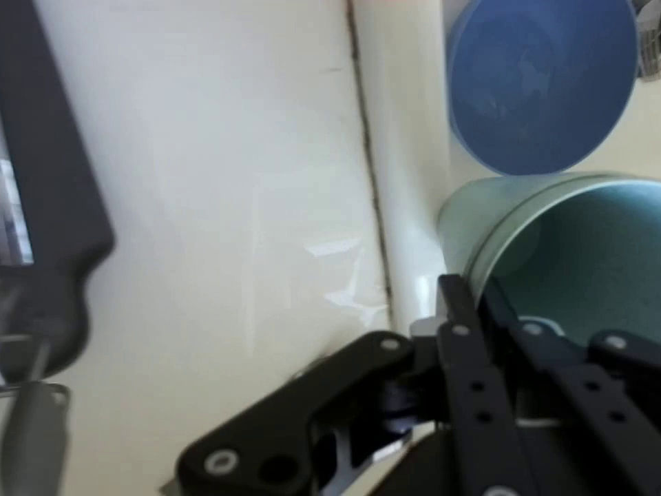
- Where along the depth axis is the point at (x=494, y=246), counting from the camera (meters)? No need to be exact.
- 0.16 m
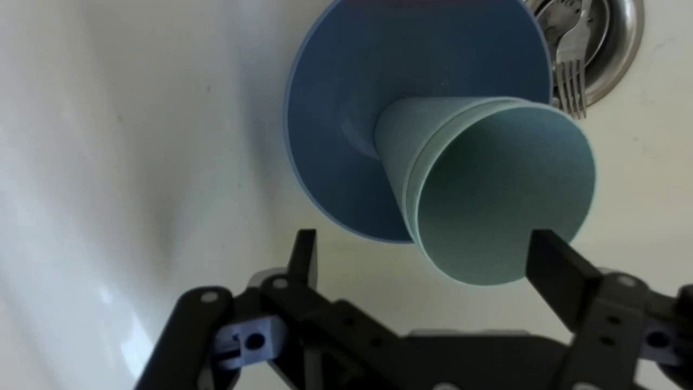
- Where along the depth axis is the point at (x=320, y=97), counting from the camera (meters)? No need to be exact.
- 0.28 m
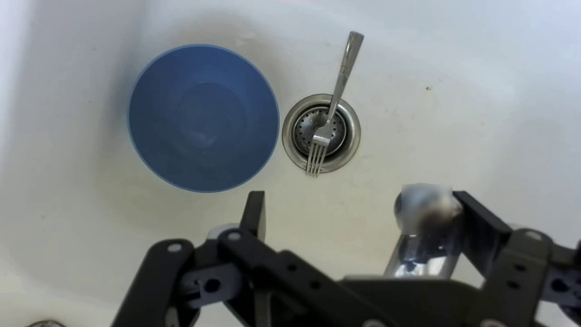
- Where along the depth axis is the point at (x=117, y=309), counting from the camera (meters)? No need to be exact.
- 0.30 m
